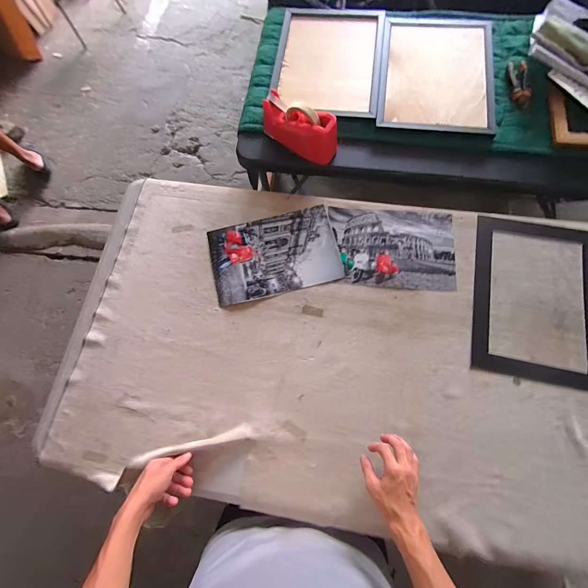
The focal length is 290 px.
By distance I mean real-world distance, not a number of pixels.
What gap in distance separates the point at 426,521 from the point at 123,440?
617 mm

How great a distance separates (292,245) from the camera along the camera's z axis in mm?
714

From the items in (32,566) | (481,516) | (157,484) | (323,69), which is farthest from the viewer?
(32,566)

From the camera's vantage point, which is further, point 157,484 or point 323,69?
point 323,69

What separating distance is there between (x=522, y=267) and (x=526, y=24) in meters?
0.771

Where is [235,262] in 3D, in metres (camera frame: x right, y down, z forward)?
(-0.143, -0.076, 0.703)

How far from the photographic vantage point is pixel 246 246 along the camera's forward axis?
716 millimetres

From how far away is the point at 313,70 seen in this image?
853 millimetres

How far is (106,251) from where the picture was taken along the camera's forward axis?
2.372 feet

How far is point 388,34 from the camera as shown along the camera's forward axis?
866 millimetres

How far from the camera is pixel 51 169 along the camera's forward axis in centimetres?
182.3

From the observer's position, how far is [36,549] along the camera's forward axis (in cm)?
145.4

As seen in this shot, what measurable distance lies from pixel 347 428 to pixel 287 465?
0.140 m

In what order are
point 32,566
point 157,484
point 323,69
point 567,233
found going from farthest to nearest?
point 32,566 → point 323,69 → point 567,233 → point 157,484

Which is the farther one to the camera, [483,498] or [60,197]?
[60,197]

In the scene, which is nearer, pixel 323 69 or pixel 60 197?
pixel 323 69

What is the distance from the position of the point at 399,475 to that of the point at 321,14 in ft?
4.242

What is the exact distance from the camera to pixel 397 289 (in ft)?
2.192

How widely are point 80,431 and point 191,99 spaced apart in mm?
2066

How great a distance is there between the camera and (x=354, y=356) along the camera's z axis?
627 mm

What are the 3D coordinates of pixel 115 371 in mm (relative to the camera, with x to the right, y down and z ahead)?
(-396, 171, 636)

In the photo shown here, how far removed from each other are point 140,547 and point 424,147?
1.677m

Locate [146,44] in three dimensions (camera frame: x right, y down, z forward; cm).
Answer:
(-107.9, -182.9, 210.5)
